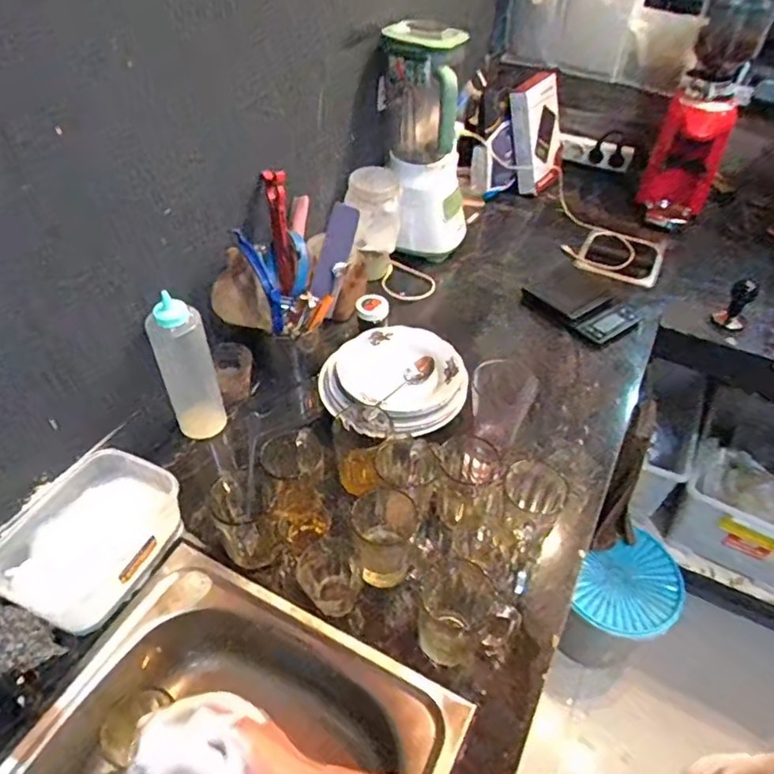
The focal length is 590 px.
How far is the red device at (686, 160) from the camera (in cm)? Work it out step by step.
Edge pixels: (708, 101), (660, 227)
Real size ≈ 29.1 cm
Size in the image = √((708 − 660)² + (227 − 101)²) = 135 px
Distance from the camera = focal length × real size ÷ size in the image = 590 × 29.1 ÷ 135 = 127.2 cm
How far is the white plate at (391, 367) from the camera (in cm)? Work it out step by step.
Edge pixels: (337, 353), (465, 370)
Real size ≈ 19.6 cm
Size in the image = √((465 − 337)² + (370 − 353)²) = 129 px
Distance from the camera = focal length × real size ÷ size in the image = 590 × 19.6 ÷ 129 = 89.6 cm
